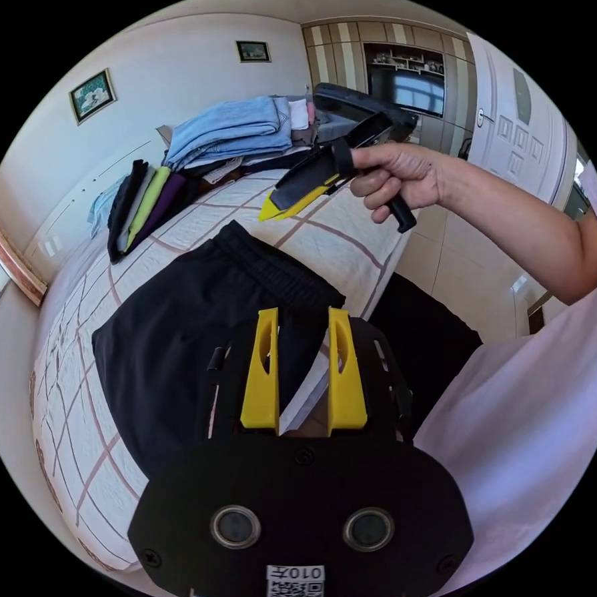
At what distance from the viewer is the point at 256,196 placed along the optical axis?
0.588 metres

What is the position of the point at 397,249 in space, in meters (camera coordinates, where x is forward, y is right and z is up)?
(0.476, 0.278, 0.140)

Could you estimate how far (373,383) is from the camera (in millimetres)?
71

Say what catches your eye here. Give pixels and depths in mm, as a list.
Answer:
- stretchy waistband (274,269): 291 mm

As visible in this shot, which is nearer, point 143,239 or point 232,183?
point 143,239

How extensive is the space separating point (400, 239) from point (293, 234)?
0.312 metres

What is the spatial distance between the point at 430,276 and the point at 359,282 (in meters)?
1.192

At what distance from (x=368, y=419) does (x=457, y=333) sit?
0.485 metres

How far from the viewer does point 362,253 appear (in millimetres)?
415

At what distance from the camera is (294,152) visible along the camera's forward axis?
2.234 ft

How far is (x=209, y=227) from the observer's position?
51.9 cm

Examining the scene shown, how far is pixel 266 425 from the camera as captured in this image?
5.7 centimetres

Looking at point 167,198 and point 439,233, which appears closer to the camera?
point 167,198

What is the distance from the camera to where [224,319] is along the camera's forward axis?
253 millimetres

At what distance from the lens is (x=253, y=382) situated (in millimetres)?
72

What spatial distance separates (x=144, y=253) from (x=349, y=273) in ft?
2.249

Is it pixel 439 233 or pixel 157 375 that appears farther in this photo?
pixel 439 233

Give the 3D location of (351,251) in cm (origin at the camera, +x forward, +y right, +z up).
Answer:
(40.9, 11.9, 10.7)
